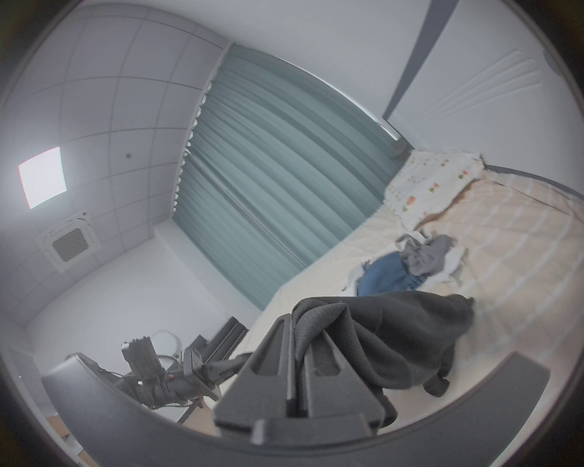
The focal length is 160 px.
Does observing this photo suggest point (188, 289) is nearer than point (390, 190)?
No

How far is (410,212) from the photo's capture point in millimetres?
540

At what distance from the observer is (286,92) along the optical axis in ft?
4.18

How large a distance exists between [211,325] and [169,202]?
2490 mm

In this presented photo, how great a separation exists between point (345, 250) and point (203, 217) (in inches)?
94.21

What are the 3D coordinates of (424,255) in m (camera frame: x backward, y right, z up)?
(-0.339, 0.354, -0.059)

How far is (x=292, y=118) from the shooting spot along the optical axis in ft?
4.50

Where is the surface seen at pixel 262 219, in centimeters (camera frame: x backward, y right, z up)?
(-202.7, -37.2, 17.9)

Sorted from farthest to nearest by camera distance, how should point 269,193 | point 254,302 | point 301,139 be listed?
point 254,302 > point 269,193 > point 301,139

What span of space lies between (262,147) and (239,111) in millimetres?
551

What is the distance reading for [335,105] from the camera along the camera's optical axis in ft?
3.91

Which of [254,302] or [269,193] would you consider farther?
[254,302]

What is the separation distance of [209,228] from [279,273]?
1420mm

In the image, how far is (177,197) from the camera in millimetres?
2608

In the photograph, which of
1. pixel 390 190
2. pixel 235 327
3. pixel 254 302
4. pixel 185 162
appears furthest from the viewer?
pixel 254 302

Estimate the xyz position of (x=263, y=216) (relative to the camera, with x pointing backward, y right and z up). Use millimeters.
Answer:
(-1993, -354, 223)

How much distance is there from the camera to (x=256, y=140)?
1.60 m

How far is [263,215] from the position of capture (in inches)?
78.46

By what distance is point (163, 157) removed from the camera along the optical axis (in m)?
1.80

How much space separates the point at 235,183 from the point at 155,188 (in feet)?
5.07

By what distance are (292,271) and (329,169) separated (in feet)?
4.66

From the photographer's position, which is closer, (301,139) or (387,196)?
(387,196)

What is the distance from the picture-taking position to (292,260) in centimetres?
211.0
